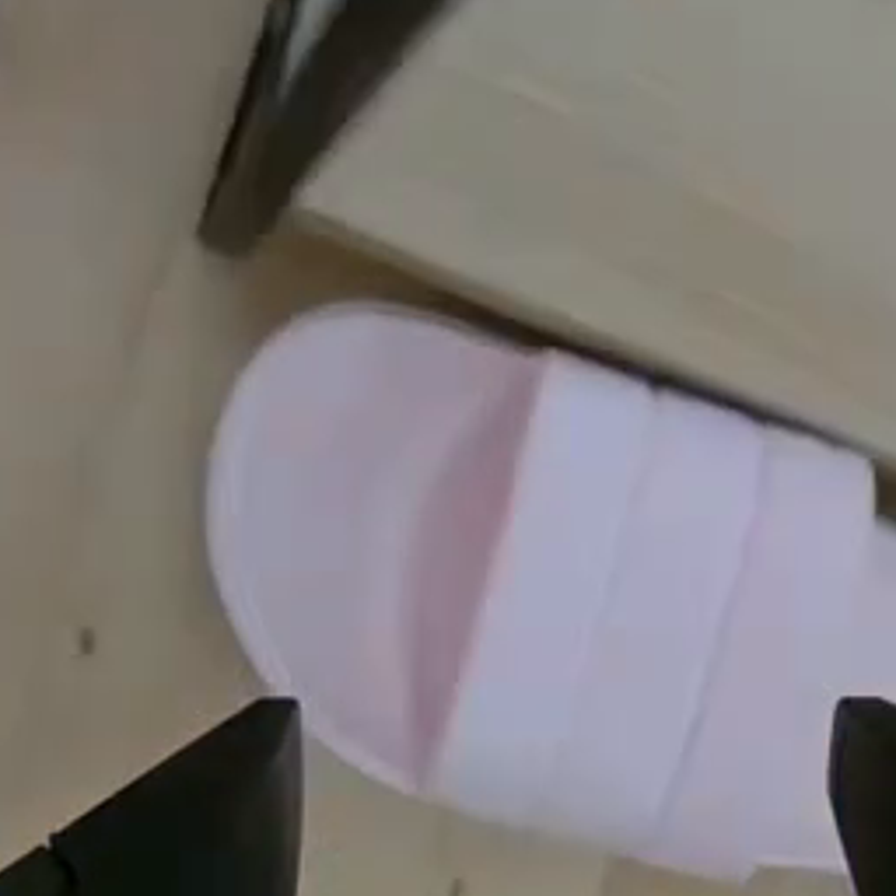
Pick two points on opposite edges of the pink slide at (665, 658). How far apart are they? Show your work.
Physical span ≈ 8.9 cm
Endpoints: (604, 843), (746, 418)
Apparent span = √((746 − 604)² + (843 − 418)²) = 448 px
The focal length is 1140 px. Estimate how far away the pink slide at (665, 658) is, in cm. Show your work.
Depth = focal length × physical span ÷ apparent span = 1140 × 8.9 ÷ 448 = 22.6 cm
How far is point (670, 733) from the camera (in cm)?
22.0
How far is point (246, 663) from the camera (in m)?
0.242
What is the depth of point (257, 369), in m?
0.220
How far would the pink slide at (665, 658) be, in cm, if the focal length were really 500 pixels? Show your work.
Depth = focal length × physical span ÷ apparent span = 500 × 8.9 ÷ 448 = 9.9 cm
